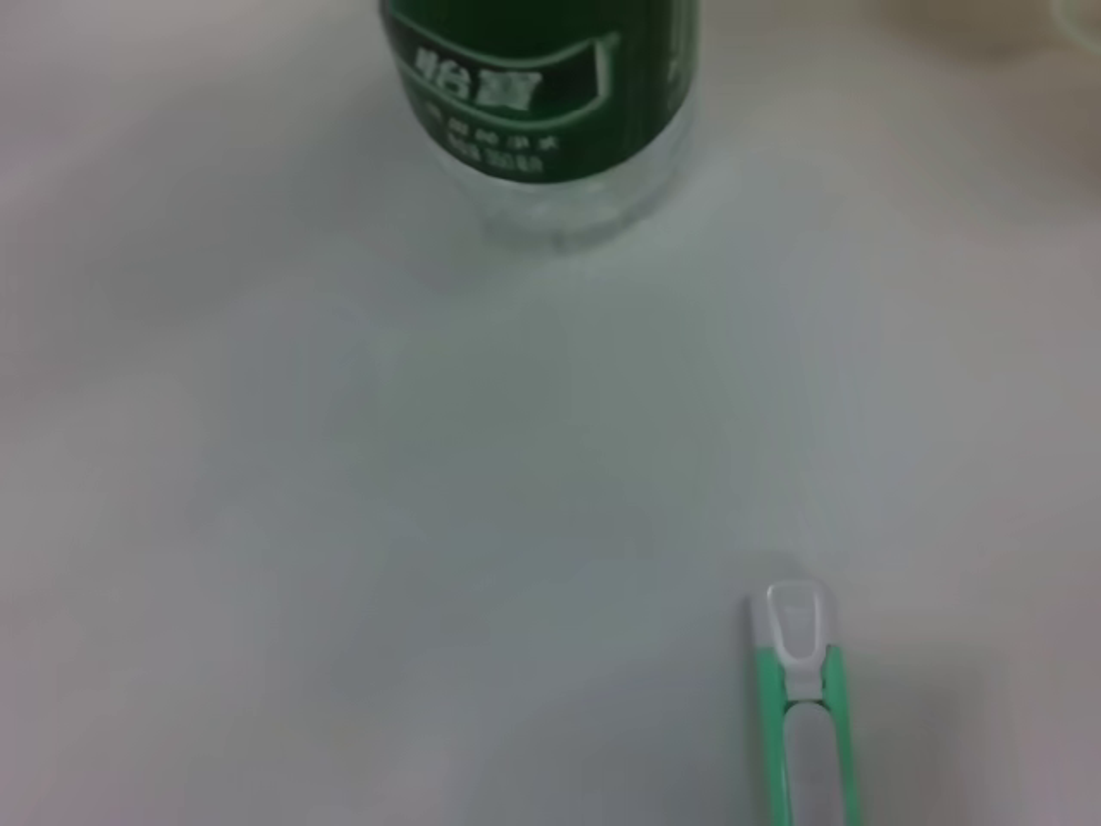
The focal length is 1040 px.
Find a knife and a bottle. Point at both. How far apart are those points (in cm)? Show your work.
Knife: at (799, 697), depth: about 18.9 cm
Bottle: at (544, 104), depth: about 18.0 cm
Difference in the image plane: about 11.4 cm
Depth difference = 18.9 - 18.0 = 0.9 cm
Total distance = sqrt(difference in the image plane^2 + depth difference^2) = sqrt(11.4^2 + 0.9^2) = 11.4 cm
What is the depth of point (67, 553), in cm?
21.9
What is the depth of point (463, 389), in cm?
22.3
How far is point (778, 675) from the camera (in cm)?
19.1
